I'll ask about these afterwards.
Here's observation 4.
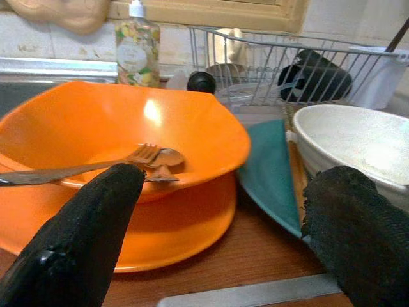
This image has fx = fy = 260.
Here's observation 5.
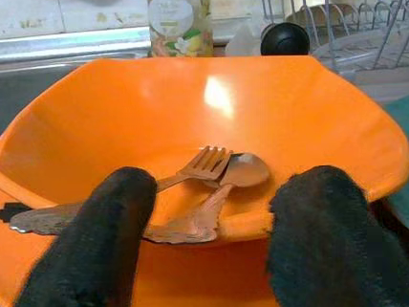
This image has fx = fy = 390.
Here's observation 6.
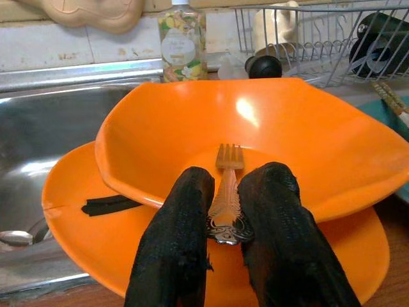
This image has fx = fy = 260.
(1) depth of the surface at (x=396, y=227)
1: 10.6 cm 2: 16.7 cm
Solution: 2
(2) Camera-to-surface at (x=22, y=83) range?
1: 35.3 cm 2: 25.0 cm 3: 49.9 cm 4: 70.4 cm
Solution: 3
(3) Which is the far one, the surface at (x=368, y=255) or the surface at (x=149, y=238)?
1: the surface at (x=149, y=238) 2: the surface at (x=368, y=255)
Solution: 2
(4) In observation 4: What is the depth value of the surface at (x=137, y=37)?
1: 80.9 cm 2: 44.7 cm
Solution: 2
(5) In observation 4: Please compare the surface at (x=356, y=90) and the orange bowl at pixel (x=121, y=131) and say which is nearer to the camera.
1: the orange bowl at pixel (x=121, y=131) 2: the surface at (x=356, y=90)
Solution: 1
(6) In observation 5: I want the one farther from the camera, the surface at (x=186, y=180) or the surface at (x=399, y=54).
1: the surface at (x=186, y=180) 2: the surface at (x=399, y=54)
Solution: 2
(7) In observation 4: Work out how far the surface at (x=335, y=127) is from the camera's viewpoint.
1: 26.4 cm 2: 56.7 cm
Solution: 1
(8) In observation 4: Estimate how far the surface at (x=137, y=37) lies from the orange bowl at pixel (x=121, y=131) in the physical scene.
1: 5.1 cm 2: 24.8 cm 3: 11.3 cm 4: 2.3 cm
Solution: 2
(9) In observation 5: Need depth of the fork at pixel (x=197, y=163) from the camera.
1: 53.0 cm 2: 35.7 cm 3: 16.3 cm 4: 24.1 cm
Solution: 4
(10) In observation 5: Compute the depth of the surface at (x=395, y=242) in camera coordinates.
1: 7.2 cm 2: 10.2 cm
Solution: 1
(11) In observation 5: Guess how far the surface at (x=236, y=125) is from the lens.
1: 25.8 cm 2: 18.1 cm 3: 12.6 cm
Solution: 1
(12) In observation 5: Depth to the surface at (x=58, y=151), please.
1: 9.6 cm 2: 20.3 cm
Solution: 2
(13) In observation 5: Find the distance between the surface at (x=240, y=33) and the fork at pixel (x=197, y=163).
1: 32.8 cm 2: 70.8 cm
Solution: 1
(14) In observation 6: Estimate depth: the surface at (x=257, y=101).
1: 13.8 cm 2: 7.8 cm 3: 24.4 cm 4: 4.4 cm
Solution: 3
